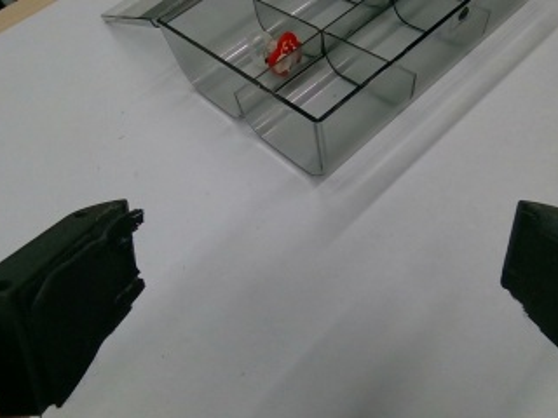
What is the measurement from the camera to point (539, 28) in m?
0.210

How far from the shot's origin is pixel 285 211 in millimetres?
178

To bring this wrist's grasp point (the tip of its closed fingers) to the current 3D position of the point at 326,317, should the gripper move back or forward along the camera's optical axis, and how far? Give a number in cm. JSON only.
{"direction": "forward", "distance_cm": 3.7}

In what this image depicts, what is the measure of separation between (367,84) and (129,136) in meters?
0.144

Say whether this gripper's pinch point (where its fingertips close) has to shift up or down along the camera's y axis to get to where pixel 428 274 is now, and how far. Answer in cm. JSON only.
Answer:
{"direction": "down", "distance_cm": 2.4}

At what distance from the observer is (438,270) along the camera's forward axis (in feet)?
0.492

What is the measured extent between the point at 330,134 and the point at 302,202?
0.038 metres

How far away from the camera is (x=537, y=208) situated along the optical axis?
3.12 inches

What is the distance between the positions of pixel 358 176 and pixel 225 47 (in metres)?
0.131

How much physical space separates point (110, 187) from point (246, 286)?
0.099 metres

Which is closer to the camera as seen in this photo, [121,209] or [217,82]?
[121,209]

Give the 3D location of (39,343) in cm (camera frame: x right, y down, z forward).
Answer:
(-3.8, 2.1, 6.1)

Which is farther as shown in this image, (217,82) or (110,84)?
(110,84)

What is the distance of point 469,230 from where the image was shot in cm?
15.6

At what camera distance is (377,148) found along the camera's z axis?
0.613ft

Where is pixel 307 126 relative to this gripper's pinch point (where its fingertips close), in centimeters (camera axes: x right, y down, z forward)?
(-0.2, -3.4, 3.7)

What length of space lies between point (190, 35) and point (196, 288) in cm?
14.6

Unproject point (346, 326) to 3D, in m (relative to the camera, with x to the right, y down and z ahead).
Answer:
(0.026, 0.046, 0.145)

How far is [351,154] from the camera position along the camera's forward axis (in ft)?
0.608

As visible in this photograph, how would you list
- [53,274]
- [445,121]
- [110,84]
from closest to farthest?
[53,274], [445,121], [110,84]

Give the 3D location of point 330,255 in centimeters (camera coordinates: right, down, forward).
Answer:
(2.2, 2.0, 16.2)

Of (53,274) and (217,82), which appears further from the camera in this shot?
(217,82)

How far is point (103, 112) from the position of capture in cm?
24.1

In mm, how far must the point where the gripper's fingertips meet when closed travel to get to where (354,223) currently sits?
60

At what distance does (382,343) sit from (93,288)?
106 millimetres

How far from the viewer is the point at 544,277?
0.077 metres

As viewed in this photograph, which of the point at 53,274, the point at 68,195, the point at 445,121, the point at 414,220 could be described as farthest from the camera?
the point at 68,195
